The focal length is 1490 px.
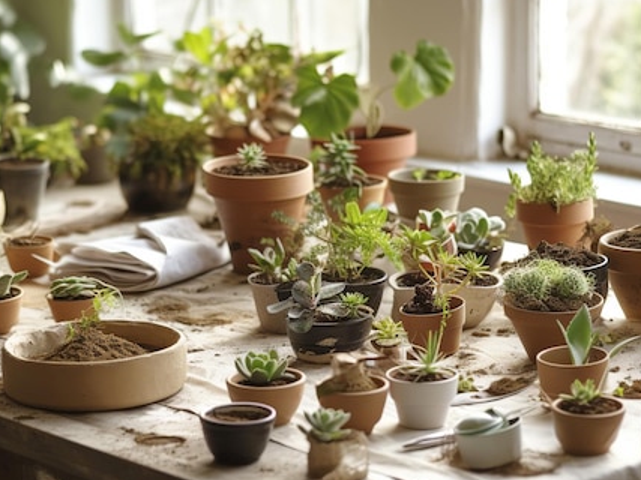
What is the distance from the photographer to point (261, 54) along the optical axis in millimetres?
3767

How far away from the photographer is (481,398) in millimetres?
2447

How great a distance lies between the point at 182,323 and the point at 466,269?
57cm

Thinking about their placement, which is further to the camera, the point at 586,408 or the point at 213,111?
the point at 213,111

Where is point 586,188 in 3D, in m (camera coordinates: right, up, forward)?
(0.55, 0.11, 3.07)

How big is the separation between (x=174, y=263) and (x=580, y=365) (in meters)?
1.13

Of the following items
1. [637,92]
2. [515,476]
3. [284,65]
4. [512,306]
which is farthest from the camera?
[637,92]

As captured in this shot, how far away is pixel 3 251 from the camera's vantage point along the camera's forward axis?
136 inches

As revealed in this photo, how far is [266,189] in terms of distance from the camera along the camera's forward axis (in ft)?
10.4

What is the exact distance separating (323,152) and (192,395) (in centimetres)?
101

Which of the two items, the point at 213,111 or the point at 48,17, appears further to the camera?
the point at 48,17

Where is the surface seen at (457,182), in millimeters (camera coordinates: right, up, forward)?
(301, 127, 3276)

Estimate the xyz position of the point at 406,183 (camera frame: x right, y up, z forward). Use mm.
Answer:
(187, 123, 3257)

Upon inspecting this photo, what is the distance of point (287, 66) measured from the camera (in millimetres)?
3755

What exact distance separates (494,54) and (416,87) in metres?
0.31

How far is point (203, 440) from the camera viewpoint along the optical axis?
2.30m

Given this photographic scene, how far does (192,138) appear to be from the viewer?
12.4ft

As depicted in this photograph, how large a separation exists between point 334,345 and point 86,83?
7.36ft

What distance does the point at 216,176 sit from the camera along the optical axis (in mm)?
3209

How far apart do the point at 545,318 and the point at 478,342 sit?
24 cm

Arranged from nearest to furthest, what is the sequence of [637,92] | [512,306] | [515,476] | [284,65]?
[515,476] → [512,306] → [284,65] → [637,92]

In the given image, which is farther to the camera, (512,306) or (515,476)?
(512,306)

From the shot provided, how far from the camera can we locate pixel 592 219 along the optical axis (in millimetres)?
3079
